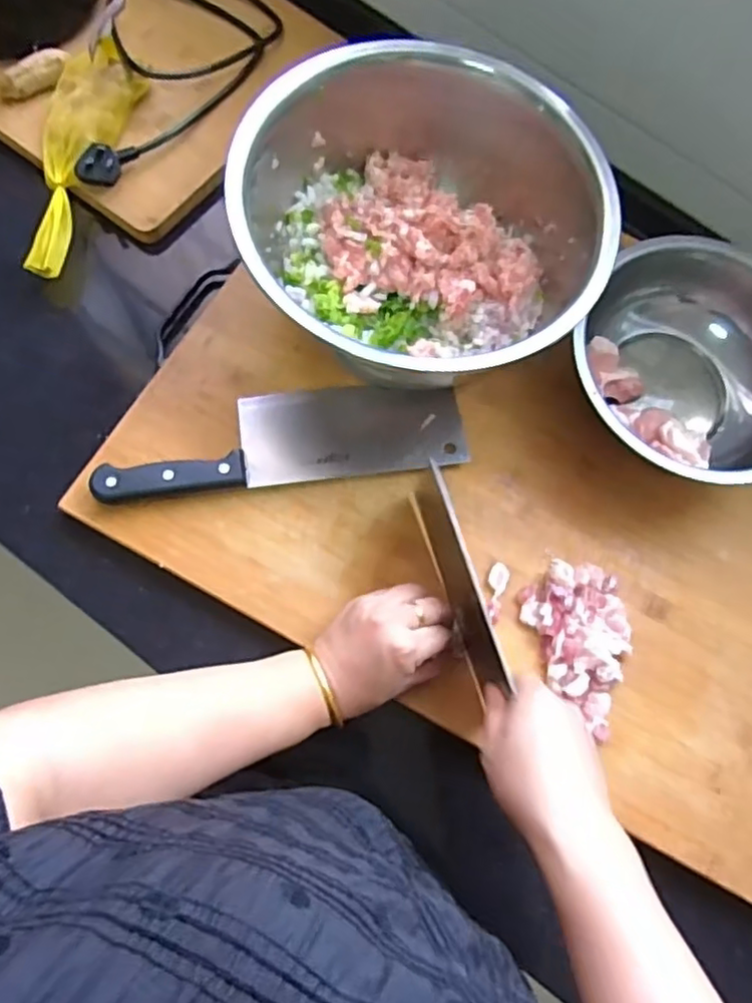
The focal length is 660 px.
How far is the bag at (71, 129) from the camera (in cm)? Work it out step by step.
Edges: (122, 62), (24, 267)
Physical size ≈ 19.4 cm
Apparent size = √((122 - 24)² + (267 - 62)²) = 227 px
Distance from the camera = focal length × physical size / apparent size = 660 × 19.4 / 227 = 56.4 cm
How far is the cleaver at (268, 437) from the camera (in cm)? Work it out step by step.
Edges: (95, 468), (462, 427)
Physical size ≈ 28.7 cm
Apparent size = √((462 - 95)² + (468 - 427)²) = 369 px
Distance from the camera = focal length × physical size / apparent size = 660 × 28.7 / 369 = 51.3 cm
